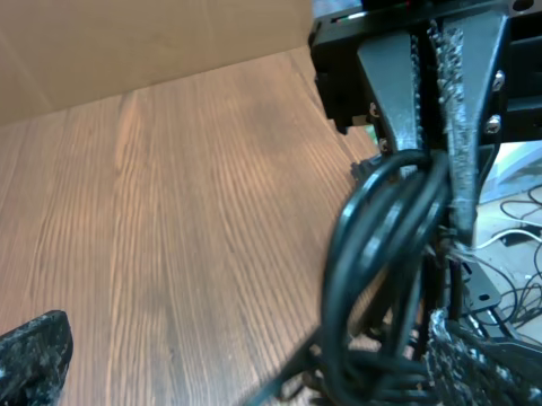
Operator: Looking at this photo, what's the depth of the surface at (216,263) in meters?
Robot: From where the picture was taken, the surface at (216,263) is about 0.485 m away.
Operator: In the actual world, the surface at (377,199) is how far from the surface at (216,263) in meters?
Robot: The estimated distance from the surface at (216,263) to the surface at (377,199) is 0.412 m.
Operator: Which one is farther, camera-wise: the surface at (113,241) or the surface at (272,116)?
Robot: Comparing the surface at (272,116) and the surface at (113,241), the more distant object is the surface at (272,116).
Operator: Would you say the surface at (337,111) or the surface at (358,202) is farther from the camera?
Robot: Seen from the camera, of the surface at (337,111) and the surface at (358,202) the further one is the surface at (337,111).
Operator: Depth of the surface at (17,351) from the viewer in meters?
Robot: From the viewpoint of this photo, the surface at (17,351) is 0.071 m away.
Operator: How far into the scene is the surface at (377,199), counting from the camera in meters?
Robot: Along the camera's viewing axis, the surface at (377,199) is 0.094 m out.
